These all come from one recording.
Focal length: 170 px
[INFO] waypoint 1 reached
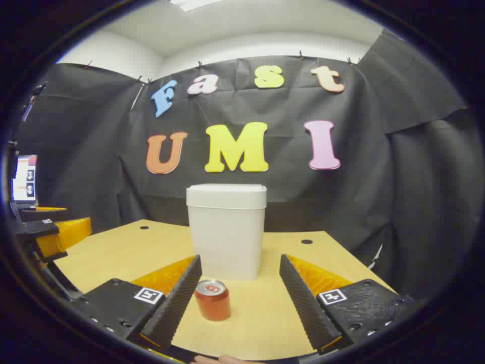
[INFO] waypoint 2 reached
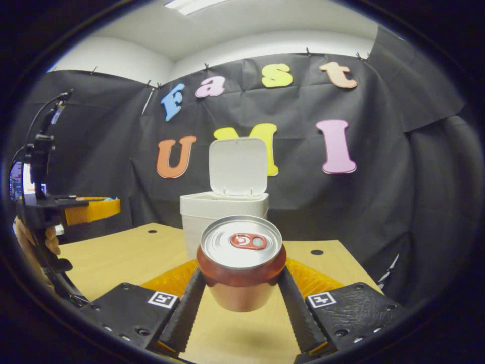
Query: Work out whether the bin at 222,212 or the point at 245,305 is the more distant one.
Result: bin at 222,212
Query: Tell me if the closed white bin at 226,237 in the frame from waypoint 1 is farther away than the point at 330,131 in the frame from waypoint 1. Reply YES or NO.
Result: NO
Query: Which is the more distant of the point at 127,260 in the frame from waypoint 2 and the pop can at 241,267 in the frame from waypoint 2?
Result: point at 127,260 in the frame from waypoint 2
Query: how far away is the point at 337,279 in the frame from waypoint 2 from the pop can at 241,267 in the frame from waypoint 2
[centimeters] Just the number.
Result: 47.1
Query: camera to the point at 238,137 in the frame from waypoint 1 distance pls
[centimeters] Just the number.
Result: 84.7
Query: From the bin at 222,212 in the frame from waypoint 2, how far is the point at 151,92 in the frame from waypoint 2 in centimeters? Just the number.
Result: 146.7
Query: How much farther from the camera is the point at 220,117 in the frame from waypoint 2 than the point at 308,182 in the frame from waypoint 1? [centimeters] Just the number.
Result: 13.2
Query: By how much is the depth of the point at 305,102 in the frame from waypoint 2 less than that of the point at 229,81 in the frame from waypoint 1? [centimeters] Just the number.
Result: 17.4
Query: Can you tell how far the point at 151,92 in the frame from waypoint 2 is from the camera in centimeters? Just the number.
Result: 105.8
